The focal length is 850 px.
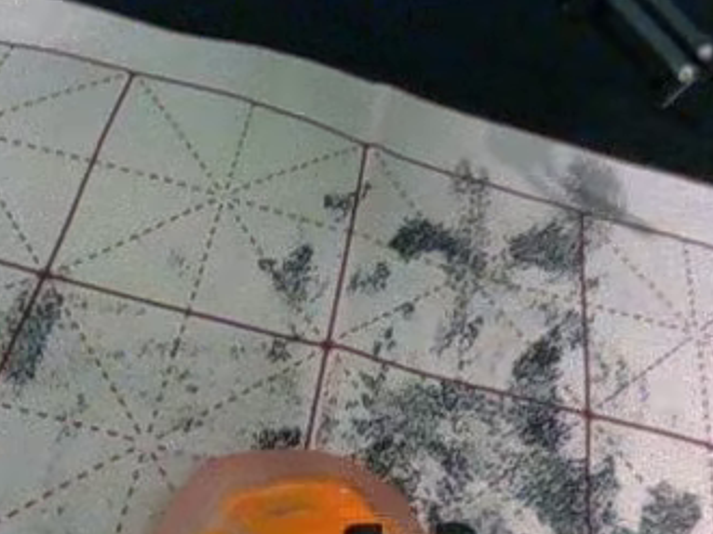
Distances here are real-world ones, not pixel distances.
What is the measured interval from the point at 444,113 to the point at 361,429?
16.2cm

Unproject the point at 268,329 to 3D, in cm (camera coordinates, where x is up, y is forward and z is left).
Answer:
(-2.2, 29.7, 3.0)

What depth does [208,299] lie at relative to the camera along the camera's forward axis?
29.8 centimetres

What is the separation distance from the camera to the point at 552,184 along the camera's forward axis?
0.373m

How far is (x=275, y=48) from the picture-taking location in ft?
1.241

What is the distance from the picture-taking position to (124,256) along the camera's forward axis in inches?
11.78

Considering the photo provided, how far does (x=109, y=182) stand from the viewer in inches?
12.38

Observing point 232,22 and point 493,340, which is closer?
point 493,340

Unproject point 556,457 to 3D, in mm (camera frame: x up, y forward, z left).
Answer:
(-67, 296, -70)

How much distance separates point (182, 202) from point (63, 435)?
3.90 inches

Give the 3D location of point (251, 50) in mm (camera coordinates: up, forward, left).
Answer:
(94, 373, 46)

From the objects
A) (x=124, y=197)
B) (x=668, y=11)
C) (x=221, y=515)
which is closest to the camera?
(x=221, y=515)

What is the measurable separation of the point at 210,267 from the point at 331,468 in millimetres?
89

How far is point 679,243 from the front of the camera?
1.221ft

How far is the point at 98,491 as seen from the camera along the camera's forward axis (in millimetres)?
251

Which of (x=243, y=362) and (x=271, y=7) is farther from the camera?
(x=271, y=7)

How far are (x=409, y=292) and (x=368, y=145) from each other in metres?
0.073

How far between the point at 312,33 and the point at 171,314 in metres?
0.163

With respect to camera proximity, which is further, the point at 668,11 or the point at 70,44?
the point at 70,44

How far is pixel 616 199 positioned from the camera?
37.8 centimetres

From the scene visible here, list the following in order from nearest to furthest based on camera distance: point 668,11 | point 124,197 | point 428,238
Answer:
point 668,11 < point 124,197 < point 428,238

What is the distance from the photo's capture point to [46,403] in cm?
26.2

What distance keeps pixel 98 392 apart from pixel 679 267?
9.57 inches
